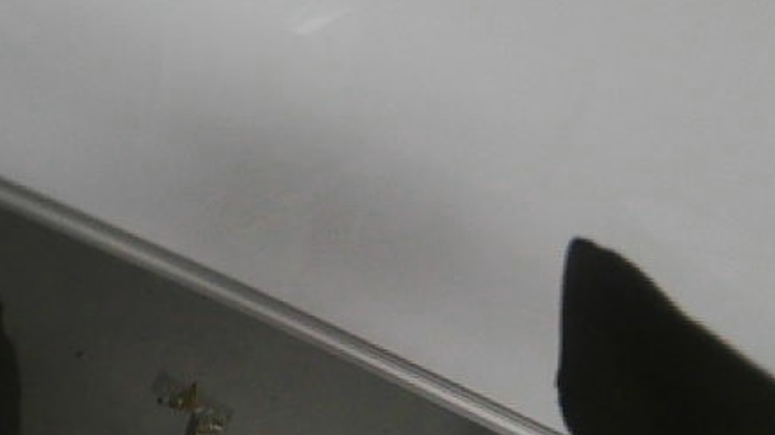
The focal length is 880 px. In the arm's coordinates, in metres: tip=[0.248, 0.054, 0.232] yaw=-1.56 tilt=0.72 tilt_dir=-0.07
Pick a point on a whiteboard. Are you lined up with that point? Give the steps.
Whiteboard: pixel (364, 4)
Spot straight below the gripper: (236, 429)
Error right in the image ~ 0.036 m
Error up in the image ~ 0.128 m
Image right, in the arm's axes = (cos(yaw), sin(yaw)) = (cos(-1.56), sin(-1.56)) = (0.011, -1.000)
Image up, in the arm's axes = (-sin(yaw), cos(yaw)) = (1.000, 0.011)
Move = error right * image right + error up * image up = 0.036 * (0.011, -1.000) + 0.128 * (1.000, 0.011) = (0.128, -0.035) m
Target = tip + move = (0.248, 0.054) + (0.128, -0.035) = (0.376, 0.019) m
Length of the move = sqrt(0.128**2 + (-0.035)**2) = 0.133 m
Lined up (within 0.02 m)? 0.133 >= 0.02, so no
